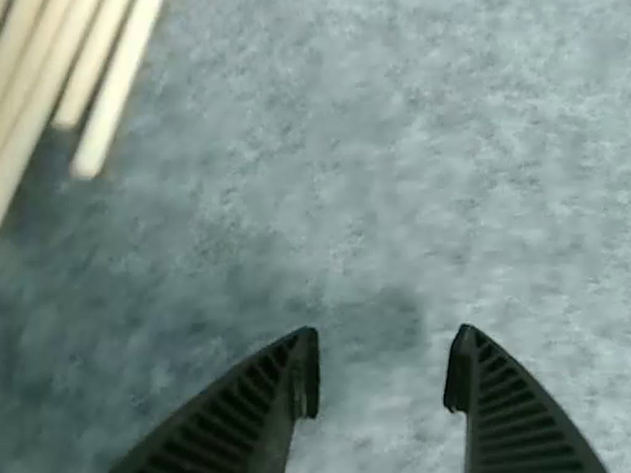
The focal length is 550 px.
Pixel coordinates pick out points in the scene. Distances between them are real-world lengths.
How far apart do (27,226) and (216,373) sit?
0.056 meters

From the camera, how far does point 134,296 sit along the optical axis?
0.442 feet

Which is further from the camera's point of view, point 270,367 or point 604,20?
point 604,20

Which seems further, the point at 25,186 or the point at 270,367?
the point at 25,186

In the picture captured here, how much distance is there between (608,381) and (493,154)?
0.210 feet

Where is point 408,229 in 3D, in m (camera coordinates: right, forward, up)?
(0.023, 0.138, 0.002)

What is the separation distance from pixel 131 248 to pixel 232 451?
0.208 ft

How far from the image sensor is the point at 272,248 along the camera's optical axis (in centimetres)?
13.7

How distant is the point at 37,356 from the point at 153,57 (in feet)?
0.249

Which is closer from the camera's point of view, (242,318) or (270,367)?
(270,367)

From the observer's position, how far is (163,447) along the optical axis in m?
0.089

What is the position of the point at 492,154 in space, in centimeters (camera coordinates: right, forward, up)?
(4.6, 14.1, 2.1)

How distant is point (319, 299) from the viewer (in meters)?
0.135

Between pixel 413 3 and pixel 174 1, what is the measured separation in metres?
0.061

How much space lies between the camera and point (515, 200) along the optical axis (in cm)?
14.0

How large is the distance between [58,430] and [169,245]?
4.8 centimetres

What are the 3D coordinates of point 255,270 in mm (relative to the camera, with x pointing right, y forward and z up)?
(-14, 136, -8)

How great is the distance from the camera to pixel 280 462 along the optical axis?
104mm

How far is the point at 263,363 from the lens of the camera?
0.111 metres

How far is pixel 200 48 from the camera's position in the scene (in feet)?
0.468

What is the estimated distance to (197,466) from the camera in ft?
0.283
